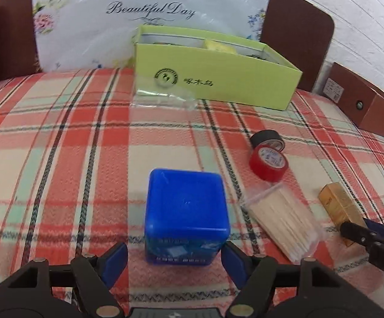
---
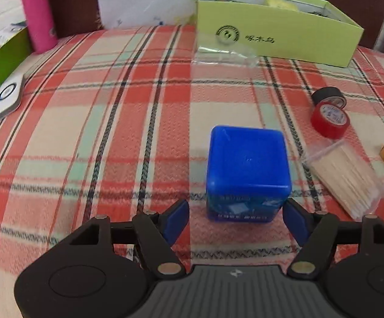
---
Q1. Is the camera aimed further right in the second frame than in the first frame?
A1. no

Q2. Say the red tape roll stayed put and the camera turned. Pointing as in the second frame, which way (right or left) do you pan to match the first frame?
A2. right

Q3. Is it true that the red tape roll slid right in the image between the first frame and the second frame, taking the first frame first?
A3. yes

